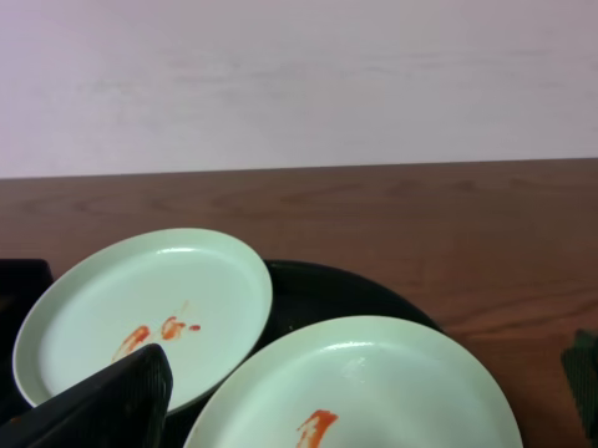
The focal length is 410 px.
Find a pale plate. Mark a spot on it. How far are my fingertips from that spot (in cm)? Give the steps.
Where the fingertips would meet: pixel (355, 370), depth: about 9.5 cm
Pale plate: pixel (369, 371), depth: about 28.2 cm
Forward = object depth - fingertip depth = 28.2 - 9.5 = 18.7 cm
Right of the fingertips: about 0.9 cm
Down from the fingertips: about 6.9 cm
Distance = sqrt(forward^2 + right^2 + down^2) = sqrt(18.7^2 + 0.9^2 + 6.9^2) = 20.0 cm
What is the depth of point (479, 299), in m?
0.35
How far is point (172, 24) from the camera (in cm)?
52.3
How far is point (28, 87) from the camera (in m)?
0.58
